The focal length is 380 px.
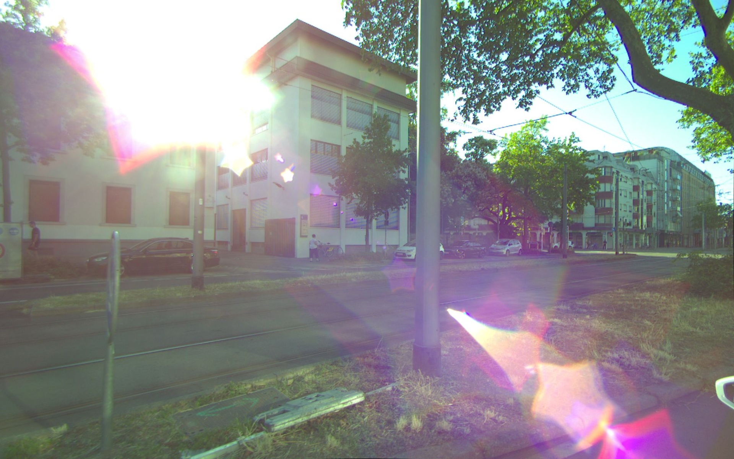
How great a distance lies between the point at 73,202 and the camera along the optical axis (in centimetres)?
1777

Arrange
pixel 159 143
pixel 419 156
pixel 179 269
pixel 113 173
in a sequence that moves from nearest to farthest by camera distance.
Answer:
pixel 419 156
pixel 179 269
pixel 113 173
pixel 159 143

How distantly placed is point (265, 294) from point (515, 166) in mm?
34317

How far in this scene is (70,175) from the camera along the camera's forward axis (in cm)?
1769

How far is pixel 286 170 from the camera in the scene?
26649 mm

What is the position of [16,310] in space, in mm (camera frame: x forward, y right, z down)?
(7180, -6746, 1422)

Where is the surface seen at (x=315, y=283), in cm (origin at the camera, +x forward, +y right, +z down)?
(1101, -160, 143)

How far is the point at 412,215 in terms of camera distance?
3703 millimetres

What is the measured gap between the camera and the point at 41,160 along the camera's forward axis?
14.1 metres

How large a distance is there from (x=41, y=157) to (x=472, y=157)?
35.8 metres

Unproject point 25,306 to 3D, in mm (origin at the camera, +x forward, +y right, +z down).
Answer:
(7489, -6864, 1412)

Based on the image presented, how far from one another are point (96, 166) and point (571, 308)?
2099 centimetres

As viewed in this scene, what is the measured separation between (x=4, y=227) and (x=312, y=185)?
16.9m

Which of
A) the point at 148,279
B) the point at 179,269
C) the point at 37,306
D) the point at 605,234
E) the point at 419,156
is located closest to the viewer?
the point at 419,156

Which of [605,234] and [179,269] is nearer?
[179,269]

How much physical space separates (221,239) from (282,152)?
13811 millimetres

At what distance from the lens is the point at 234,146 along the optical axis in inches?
1326

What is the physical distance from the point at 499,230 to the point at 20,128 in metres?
41.5

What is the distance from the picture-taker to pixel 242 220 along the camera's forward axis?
35.2 metres

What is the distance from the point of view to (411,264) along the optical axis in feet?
12.1

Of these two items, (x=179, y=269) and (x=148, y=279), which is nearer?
(x=148, y=279)

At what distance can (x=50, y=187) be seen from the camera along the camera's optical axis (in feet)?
56.5

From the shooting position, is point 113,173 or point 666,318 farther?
point 113,173
